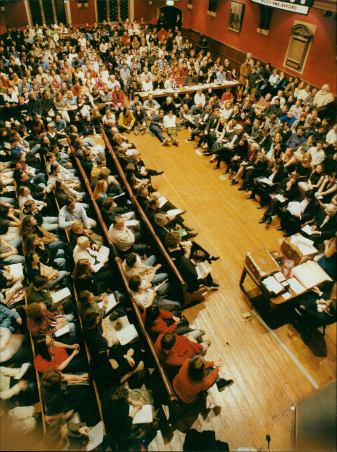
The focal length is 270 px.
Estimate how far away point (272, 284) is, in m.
3.223
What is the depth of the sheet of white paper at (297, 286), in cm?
324.0
